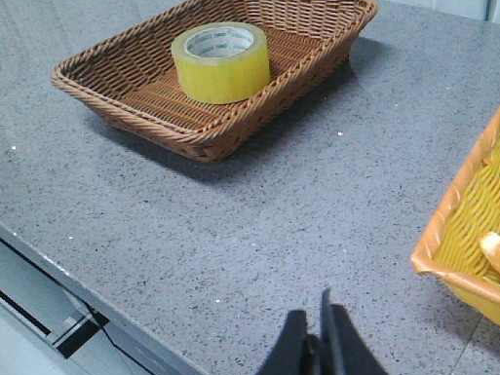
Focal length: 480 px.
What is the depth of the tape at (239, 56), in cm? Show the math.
Real size ≈ 10.4 cm
Edges: (176, 69), (267, 56)
Size in the image = √((267 − 176)² + (69 − 56)²) = 92 px
Depth = focal length × real size / size in the image = 480 × 10.4 / 92 = 54.3 cm
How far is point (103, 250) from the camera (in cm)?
42.6
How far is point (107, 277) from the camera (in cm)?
40.5
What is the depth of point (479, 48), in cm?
64.9
